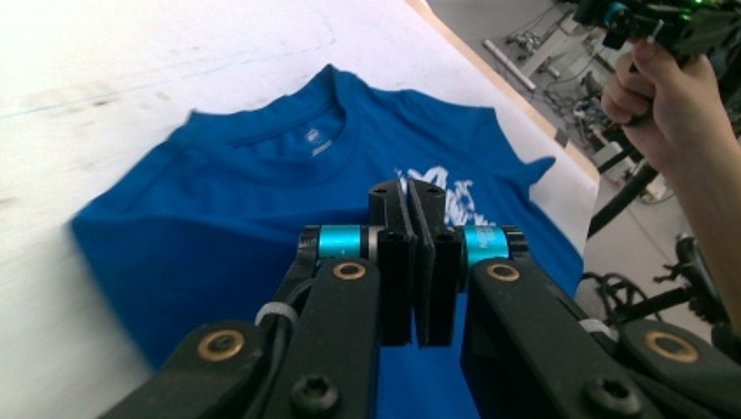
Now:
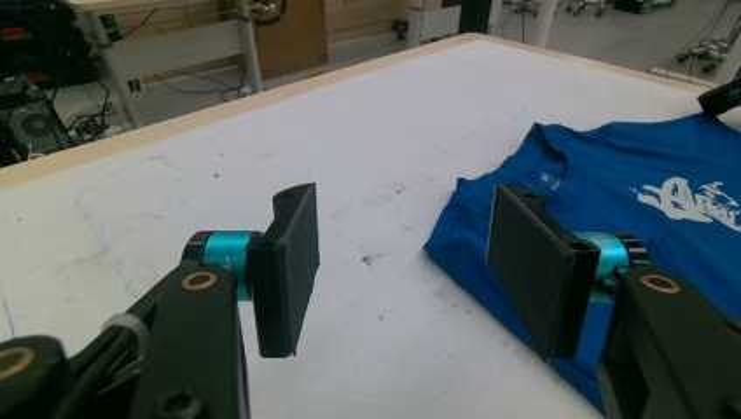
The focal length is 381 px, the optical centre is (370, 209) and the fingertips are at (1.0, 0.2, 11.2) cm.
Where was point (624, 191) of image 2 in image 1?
[388, 171]
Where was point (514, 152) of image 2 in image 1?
[293, 92]
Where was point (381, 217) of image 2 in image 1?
[47, 137]
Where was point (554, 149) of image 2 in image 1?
[338, 102]
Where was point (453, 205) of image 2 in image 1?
[169, 147]
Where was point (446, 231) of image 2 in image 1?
[142, 184]
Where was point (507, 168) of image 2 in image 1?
[275, 111]
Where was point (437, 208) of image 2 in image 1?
[147, 145]
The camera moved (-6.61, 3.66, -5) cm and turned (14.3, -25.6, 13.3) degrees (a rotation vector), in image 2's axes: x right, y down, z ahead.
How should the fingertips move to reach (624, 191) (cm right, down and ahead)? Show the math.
Match in image 1: (388, 171)
Lens distortion: small
Corrected for the turn = (388, 171) rotated by (-14.3, 25.6, -13.3) degrees = (576, 243)
Disparity in y = 243 - 191 = 52 px
Pixels from centre = 243 - 209 = 34 px
Depth = (focal length * move down - pixels from centre * move ahead) / disparity = (381 * 3.66 - 34 * (-5)) / 52 = (1394.46 - (-170)) / 52 = 1564.46 / 52 = 30.1 cm
Right of the camera: about 20.3 cm
Down from the camera: about -1.5 cm
From the fingertips = (right, down, depth) - fingertips = (20.3, -1.5, 30.1) - (1.0, 0.2, 11.2) = (19.3, -1.7, 18.9) cm
Between the fingers? no
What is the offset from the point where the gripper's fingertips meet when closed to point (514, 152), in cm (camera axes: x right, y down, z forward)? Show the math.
Match in image 1: (293, 92)
Lens distortion: small
Corrected for the turn = (293, 92) rotated by (-14.3, 25.6, -13.3) degrees = (452, 191)
Disparity in x = 452 - 514 = -62 px
Pixels from centre = 452 - 370 = 82 px
Depth = (focal length * move right - pixels from centre * move ahead) / disparity = (381 * (-6.61) - 82 * (-5)) / (-62) = (-2518.41 - (-410)) / (-62) = -2108.41 / (-62) = 34.0 cm
Right of the camera = (x - centre x) * depth / focal length = (514 - 370) * 34.0 / 381 = 12.9 cm
Down from the camera = (y - centre y) * depth / focal length = (152 - 209) * 34.0 / 381 = -5.1 cm
From the fingertips = (right, down, depth) - fingertips = (12.9, -5.1, 34.0) - (1.0, 0.2, 11.2) = (11.9, -5.3, 22.8) cm
Between the fingers? no
